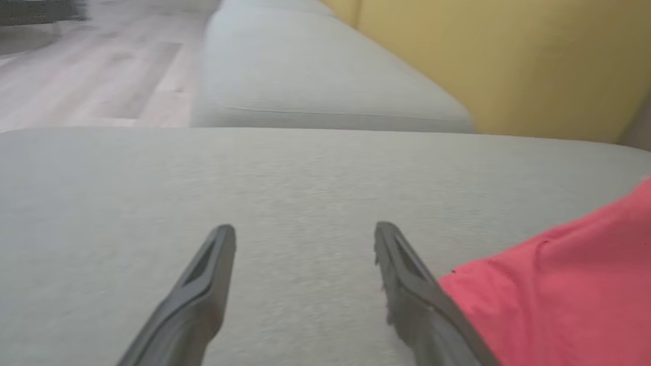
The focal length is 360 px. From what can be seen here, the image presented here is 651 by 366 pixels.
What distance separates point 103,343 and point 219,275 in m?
0.147

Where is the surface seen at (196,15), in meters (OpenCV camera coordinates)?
(-1.159, -1.502, 3.164)

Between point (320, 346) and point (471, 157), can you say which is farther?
point (471, 157)

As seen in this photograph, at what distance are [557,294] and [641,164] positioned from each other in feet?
1.590

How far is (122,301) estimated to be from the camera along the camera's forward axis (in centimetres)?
19.9

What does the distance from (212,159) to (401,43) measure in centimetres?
100.7

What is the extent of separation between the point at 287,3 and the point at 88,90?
38.02 inches

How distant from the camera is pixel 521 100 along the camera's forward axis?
0.715m

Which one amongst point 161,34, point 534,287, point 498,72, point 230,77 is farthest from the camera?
point 161,34

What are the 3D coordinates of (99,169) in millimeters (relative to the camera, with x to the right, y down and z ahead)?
(-209, -12, 313)

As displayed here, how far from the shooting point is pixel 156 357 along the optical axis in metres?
0.059

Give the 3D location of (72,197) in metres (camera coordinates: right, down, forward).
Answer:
(-0.207, 0.011, 0.274)

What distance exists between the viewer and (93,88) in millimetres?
1454

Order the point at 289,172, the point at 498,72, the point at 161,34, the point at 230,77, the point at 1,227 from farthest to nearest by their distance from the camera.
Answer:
the point at 161,34 > the point at 498,72 > the point at 230,77 > the point at 289,172 > the point at 1,227

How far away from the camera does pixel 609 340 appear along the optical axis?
7.42 inches

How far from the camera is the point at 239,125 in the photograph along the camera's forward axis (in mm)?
603

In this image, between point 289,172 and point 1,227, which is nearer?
point 1,227

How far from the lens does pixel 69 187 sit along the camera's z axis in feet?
0.939

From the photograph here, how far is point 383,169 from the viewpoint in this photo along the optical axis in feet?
1.232

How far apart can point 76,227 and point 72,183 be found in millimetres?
69

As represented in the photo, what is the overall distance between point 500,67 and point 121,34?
2397 mm

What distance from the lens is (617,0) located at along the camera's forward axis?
2.027ft

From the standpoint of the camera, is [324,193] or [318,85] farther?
[318,85]
